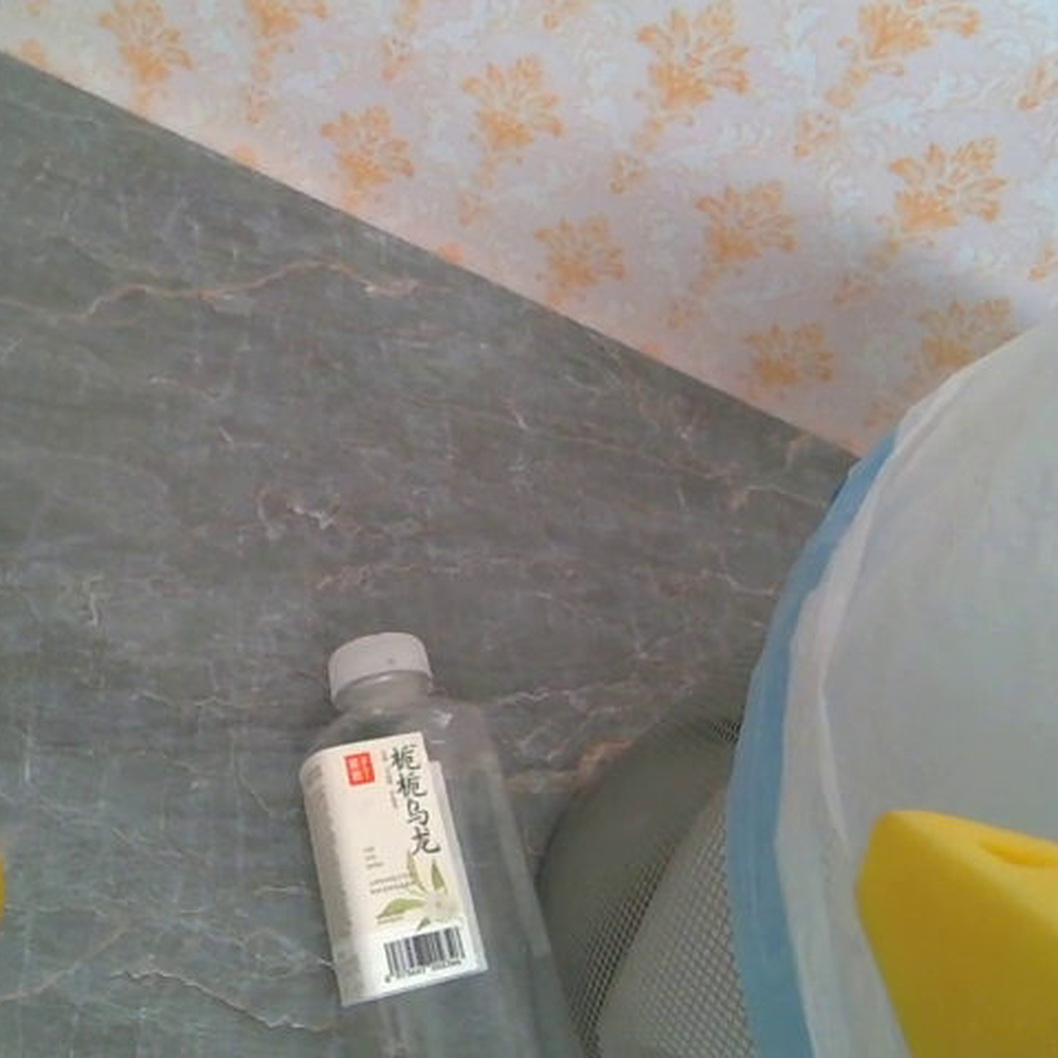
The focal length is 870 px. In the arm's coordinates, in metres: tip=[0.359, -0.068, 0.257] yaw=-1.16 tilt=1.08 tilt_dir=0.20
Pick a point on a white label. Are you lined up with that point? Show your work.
White label: pixel (393, 860)
Where the gripper would land if it went straight down: (183, 1023)
Offset right in the picture ≈ 0.057 m
Offset up in the picture ≈ 0.046 m
Picture right, in the arm's axes = (cos(yaw), sin(yaw)) = (cos(-1.16), sin(-1.16)) = (0.399, -0.917)
Picture up, in the arm's axes = (-sin(yaw), cos(yaw)) = (0.917, 0.399)
Move = offset right × picture right + offset up × picture up = 0.057 × (0.399, -0.917) + 0.046 × (0.917, 0.399) = (0.065, -0.034) m
New position = tip + move = (0.359, -0.068) + (0.065, -0.034) = (0.424, -0.102) m
Distance to move = √(0.065² + (-0.034)²) = 0.073 m
Lined up (within 0.02 m)? 0.073 ≥ 0.02, so no
